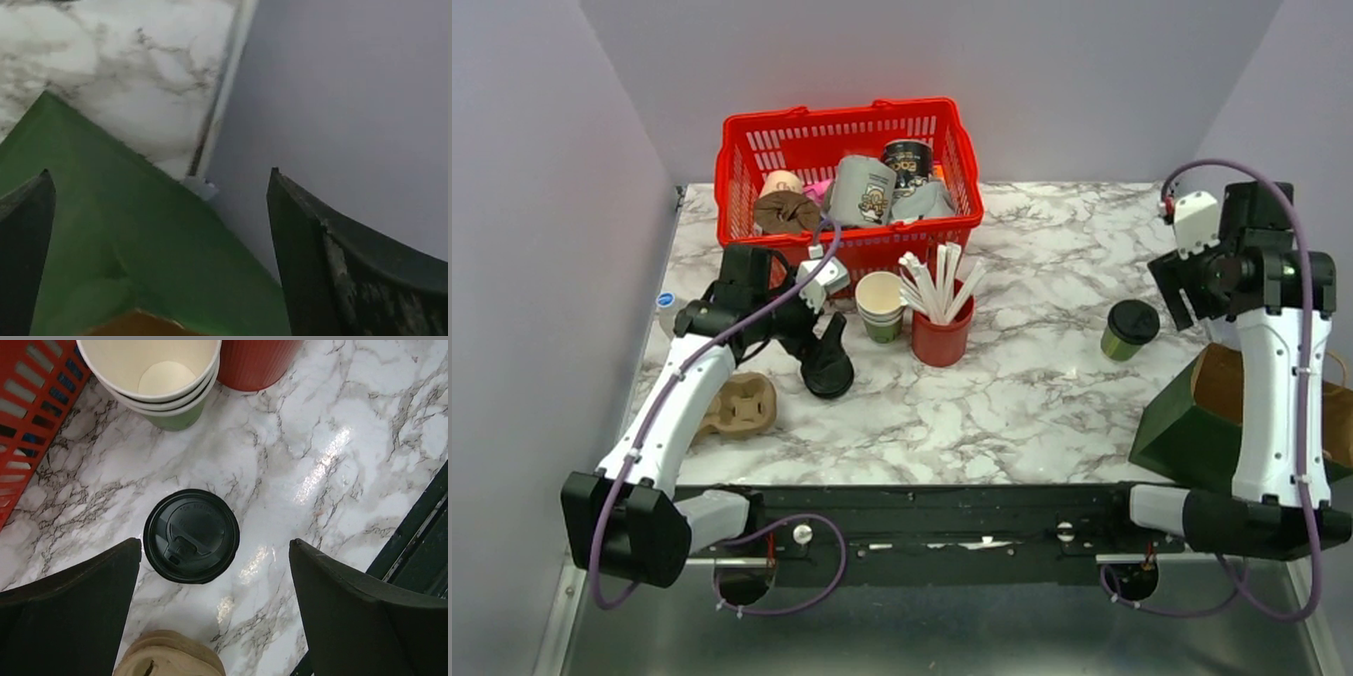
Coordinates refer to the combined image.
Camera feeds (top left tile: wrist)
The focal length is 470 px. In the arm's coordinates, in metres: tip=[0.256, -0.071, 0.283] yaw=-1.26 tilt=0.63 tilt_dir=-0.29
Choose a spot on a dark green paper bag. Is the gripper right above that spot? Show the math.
Dark green paper bag: at (117, 235)
Spot straight below the gripper: (44, 36)
Error right in the image ≈ 0.000 m
Error up in the image ≈ -0.062 m
Image right, in the arm's axes = (cos(yaw), sin(yaw)) = (cos(-1.26), sin(-1.26)) = (0.306, -0.952)
Image up, in the arm's axes = (-sin(yaw), cos(yaw)) = (0.952, 0.306)
Move = error right · image right + error up · image up = 0.000 · (0.306, -0.952) + (-0.062) · (0.952, 0.306) = (-0.059, -0.019) m
Goal = tip + move = (0.256, -0.071) + (-0.059, -0.019) = (0.197, -0.090) m
Distance to move = √((-0.059)² + (-0.019)²) = 0.062 m
Lined up (within 0.02 m)? 0.062 ≥ 0.02, so no
